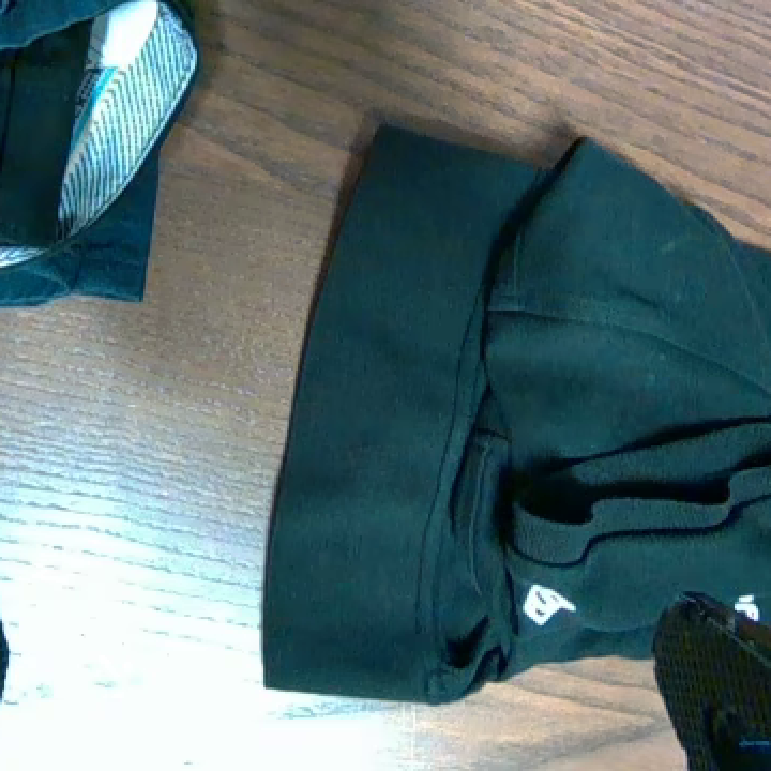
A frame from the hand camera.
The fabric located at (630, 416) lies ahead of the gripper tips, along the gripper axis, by 16 centimeters.
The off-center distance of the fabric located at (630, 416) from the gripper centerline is 11 centimeters to the right.
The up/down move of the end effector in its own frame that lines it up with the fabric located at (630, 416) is 6 centimeters down.
